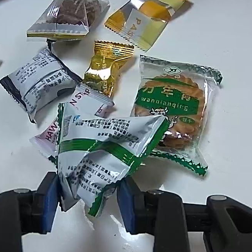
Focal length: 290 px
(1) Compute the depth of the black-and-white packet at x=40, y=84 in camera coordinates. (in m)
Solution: The depth is 0.224m.
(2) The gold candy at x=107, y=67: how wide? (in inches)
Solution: I'd estimate 1.0in.
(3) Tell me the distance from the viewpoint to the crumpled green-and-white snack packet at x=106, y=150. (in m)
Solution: Roughly 0.137m from the viewpoint.
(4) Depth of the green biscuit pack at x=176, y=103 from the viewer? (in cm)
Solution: Close to 18.9cm.
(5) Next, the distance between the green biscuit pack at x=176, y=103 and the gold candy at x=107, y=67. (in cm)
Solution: 6.5cm or so.
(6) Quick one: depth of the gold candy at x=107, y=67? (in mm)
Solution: Around 226mm.
